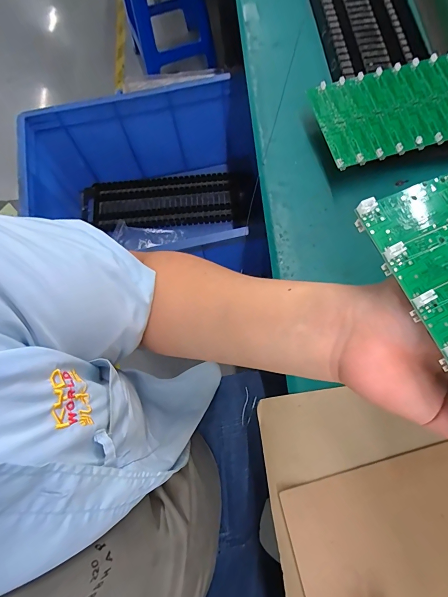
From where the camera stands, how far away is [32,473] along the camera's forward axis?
0.14 meters

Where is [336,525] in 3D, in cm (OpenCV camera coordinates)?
(11.8, 23.8, 30.7)

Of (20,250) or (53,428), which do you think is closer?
(53,428)

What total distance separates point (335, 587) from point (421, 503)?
4.86 inches

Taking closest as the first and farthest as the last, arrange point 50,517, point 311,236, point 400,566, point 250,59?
point 50,517 → point 400,566 → point 311,236 → point 250,59

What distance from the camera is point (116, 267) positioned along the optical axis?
277 millimetres

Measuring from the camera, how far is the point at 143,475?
22.1 cm

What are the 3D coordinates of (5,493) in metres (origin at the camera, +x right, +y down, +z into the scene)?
(-0.092, 0.084, 0.137)

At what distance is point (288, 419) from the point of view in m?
0.35

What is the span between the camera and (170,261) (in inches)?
12.98

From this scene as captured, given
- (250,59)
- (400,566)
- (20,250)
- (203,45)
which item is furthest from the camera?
(203,45)

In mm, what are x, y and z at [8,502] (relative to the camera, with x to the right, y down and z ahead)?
(-94, 90, 140)

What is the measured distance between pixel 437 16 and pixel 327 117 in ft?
1.18

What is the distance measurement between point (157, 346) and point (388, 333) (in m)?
0.23

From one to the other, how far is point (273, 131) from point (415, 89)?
199 mm

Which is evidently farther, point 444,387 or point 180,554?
point 180,554

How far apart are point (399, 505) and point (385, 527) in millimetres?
26

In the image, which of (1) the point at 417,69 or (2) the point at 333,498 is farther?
(1) the point at 417,69

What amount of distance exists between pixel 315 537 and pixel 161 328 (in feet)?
0.88

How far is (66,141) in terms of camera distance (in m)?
0.85

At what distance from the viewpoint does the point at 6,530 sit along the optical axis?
142 mm

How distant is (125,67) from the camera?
1.80 m

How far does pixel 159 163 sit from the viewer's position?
938 millimetres
